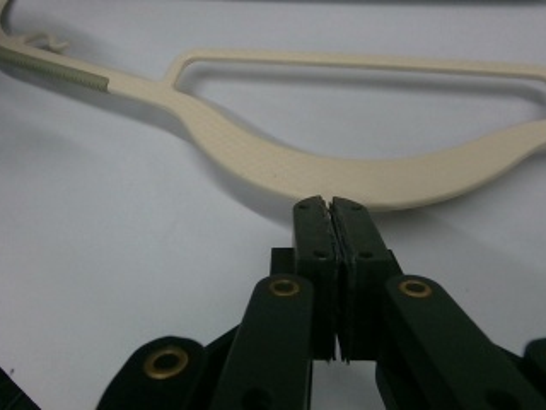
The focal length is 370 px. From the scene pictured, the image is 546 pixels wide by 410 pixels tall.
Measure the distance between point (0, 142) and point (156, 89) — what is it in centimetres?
7.8

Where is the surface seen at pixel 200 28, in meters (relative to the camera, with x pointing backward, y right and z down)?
(-0.181, -0.035, -0.086)

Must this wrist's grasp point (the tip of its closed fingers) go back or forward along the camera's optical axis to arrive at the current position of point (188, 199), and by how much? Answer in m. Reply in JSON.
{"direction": "forward", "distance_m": 0.032}

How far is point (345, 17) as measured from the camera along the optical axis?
169 millimetres

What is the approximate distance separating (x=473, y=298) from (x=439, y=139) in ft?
0.19

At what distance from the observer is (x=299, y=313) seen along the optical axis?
0.06m

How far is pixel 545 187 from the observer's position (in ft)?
0.40

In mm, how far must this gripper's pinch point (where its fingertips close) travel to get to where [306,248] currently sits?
34

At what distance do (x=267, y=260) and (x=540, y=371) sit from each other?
0.08 metres

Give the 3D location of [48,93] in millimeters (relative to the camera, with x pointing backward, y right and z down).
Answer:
(-181, -106, -53)

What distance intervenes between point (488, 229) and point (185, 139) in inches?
4.67

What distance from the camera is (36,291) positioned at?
0.14m

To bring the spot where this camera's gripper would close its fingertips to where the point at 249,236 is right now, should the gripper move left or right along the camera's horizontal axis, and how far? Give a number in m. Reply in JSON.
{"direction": "left", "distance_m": 0.023}

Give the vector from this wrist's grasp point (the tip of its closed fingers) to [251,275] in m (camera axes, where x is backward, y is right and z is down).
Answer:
(-0.014, -0.022, 0.017)

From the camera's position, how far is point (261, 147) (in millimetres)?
127

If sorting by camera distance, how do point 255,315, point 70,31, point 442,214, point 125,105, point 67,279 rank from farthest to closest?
point 70,31 → point 125,105 → point 67,279 → point 442,214 → point 255,315

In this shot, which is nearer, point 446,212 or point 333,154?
point 446,212

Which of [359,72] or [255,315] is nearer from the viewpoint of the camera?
[255,315]

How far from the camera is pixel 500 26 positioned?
151 mm

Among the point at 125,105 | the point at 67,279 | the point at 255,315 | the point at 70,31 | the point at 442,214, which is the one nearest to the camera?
the point at 255,315

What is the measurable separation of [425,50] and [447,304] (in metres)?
0.13

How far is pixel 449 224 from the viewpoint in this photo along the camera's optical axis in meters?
0.12

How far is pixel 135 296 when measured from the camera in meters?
0.13

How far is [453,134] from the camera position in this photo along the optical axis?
0.14 meters

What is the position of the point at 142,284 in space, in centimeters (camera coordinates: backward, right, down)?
(-13.3, -4.6, 2.8)

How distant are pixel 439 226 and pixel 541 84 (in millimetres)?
76

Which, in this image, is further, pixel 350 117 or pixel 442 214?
pixel 350 117
